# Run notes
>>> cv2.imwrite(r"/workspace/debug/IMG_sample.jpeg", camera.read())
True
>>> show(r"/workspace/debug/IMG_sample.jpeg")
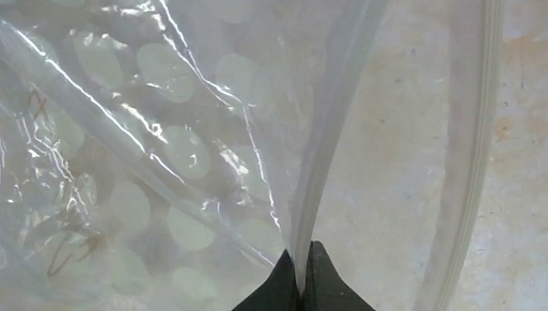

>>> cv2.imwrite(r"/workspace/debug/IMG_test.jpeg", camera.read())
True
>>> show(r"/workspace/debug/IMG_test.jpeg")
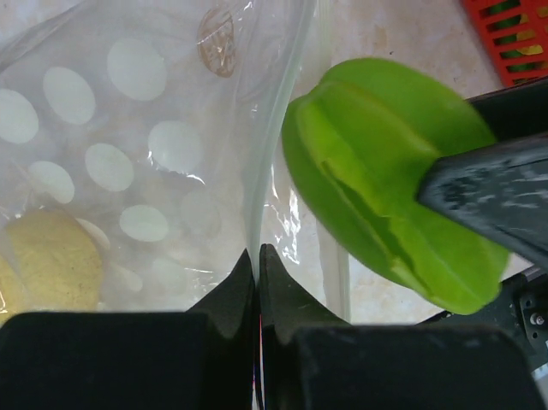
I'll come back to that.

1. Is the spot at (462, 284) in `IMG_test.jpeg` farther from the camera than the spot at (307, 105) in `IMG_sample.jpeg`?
No.
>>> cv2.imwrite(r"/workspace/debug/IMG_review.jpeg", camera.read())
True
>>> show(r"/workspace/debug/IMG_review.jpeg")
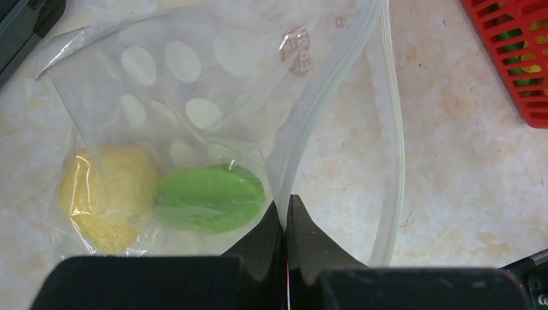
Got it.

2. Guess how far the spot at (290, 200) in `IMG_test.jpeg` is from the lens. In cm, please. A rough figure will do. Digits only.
32
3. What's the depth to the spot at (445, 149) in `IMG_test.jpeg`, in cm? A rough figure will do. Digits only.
12
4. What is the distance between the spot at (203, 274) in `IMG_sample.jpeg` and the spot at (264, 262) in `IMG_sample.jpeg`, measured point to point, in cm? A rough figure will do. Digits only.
4
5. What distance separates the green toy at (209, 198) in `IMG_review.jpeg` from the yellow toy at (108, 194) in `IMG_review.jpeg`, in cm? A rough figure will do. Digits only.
8
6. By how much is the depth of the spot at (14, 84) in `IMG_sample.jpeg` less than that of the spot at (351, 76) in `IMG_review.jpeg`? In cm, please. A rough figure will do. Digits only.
8
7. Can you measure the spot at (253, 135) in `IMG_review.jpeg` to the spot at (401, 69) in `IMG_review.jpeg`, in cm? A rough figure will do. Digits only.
19
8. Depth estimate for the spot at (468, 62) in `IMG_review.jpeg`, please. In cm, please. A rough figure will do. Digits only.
38
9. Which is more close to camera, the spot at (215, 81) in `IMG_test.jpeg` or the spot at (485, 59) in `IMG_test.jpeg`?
spot at (215, 81) in `IMG_test.jpeg`
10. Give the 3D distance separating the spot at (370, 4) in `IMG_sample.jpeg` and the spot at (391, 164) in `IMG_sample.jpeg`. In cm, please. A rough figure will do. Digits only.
10
